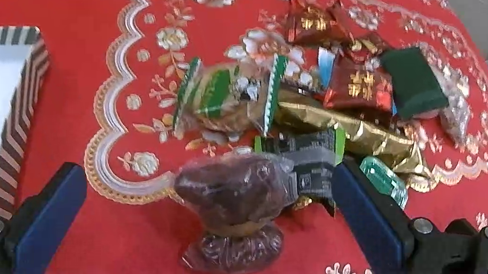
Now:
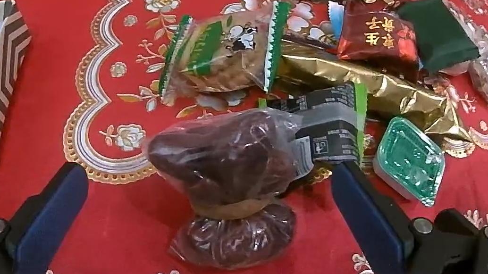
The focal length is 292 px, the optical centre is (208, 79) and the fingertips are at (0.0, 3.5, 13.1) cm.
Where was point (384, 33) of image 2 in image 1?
[365, 87]
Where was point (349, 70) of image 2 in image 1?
[332, 117]
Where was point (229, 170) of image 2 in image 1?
[238, 201]
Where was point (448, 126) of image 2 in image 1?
[413, 166]
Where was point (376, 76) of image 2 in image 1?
[355, 123]
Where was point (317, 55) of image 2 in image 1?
[307, 103]
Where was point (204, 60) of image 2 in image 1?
[214, 105]
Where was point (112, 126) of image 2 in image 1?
[129, 153]
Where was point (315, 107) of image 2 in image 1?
[302, 149]
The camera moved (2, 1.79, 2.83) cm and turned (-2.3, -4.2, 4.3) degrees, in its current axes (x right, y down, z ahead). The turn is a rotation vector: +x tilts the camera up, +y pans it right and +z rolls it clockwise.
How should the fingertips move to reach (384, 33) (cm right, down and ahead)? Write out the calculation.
Match in image 1: (365, 87)
Lens distortion: too large to triangulate
Estimated depth ≈ 16.3 cm
Right of the camera ≈ 11.4 cm
Down from the camera ≈ -3.0 cm
From the fingertips = (right, down, depth) − fingertips = (11.4, -3.0, 16.3) − (0.0, 3.5, 13.1) = (11.4, -6.5, 3.2) cm
Between the fingers? no
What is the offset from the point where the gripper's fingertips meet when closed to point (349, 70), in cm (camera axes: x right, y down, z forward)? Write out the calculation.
Match in image 1: (332, 117)
Lens distortion: too large to triangulate
Estimated depth ≈ 15.7 cm
Right of the camera ≈ 8.3 cm
Down from the camera ≈ -0.5 cm
From the fingertips = (right, down, depth) − fingertips = (8.3, -0.5, 15.7) − (0.0, 3.5, 13.1) = (8.3, -4.0, 2.6) cm
Between the fingers? no
